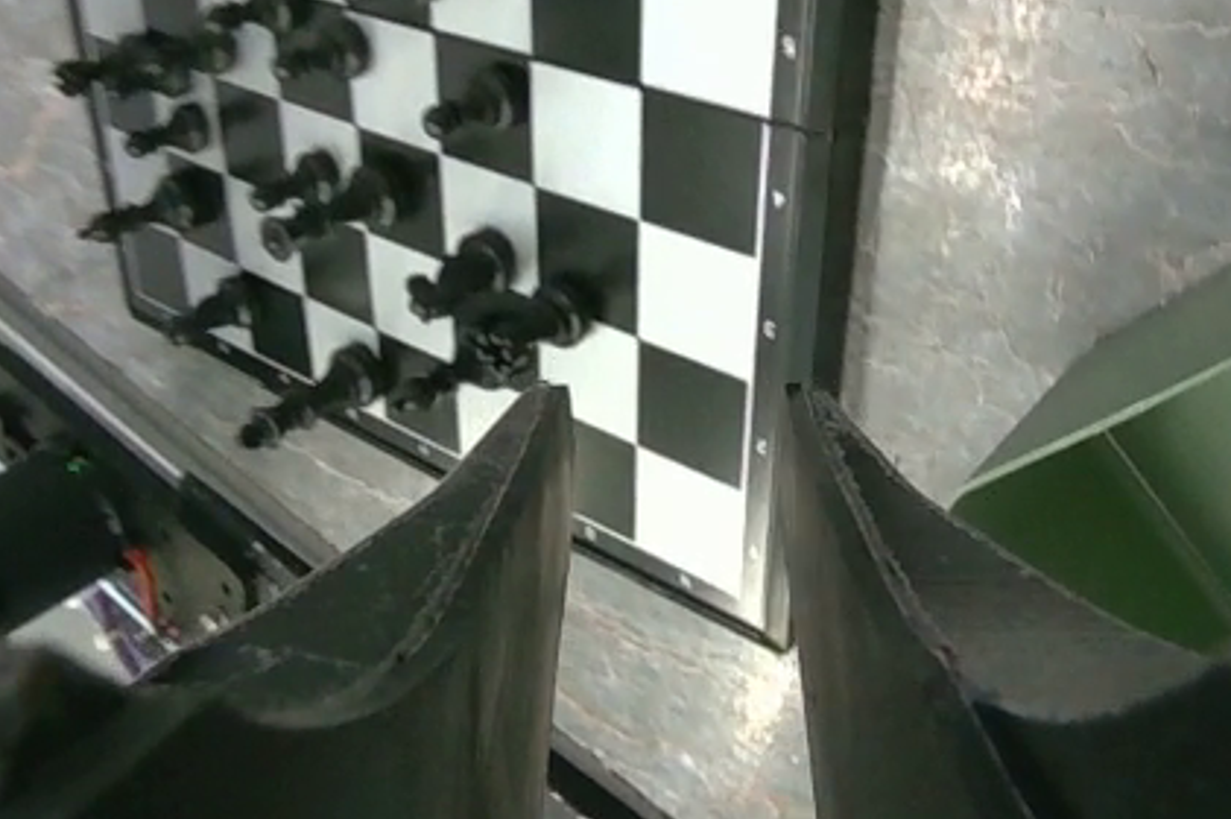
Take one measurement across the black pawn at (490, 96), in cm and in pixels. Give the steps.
True span ~ 2.4 cm
Endpoints: (428, 109), (526, 90)
Span in the image = sqrt((526 - 428)**2 + (109 - 90)**2) = 100 px
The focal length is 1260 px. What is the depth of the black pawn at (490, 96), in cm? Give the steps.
Depth = focal length * true span / span in the image = 1260 * 2.4 / 100 = 30.2 cm
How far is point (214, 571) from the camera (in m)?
0.506
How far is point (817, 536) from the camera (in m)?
0.109
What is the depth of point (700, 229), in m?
0.282
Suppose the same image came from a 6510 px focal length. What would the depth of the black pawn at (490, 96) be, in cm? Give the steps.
Depth = focal length * true span / span in the image = 6510 * 2.4 / 100 = 156.2 cm
